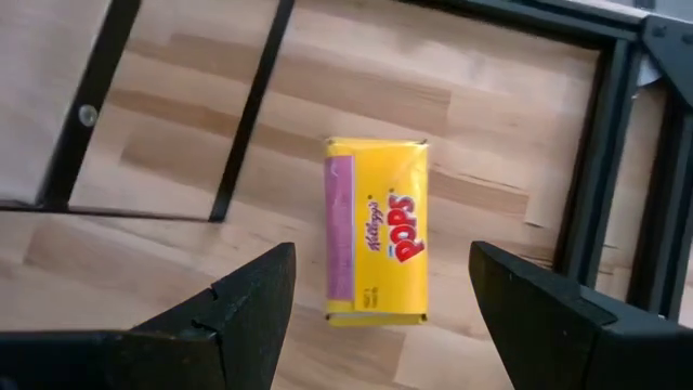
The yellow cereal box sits thirteen centimetres from the camera.
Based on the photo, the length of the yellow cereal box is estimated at seven centimetres.
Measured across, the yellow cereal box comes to four centimetres.
